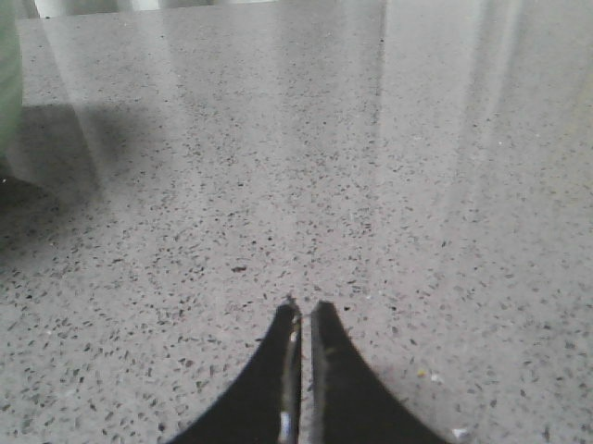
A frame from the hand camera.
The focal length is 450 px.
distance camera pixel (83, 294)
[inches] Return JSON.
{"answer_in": 7.3}

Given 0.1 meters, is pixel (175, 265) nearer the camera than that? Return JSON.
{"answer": false}

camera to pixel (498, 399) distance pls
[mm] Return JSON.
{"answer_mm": 140}

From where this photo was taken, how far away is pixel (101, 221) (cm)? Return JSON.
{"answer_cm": 22.5}

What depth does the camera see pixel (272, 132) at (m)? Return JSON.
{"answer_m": 0.294}

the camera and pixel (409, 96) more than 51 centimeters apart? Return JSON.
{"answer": false}

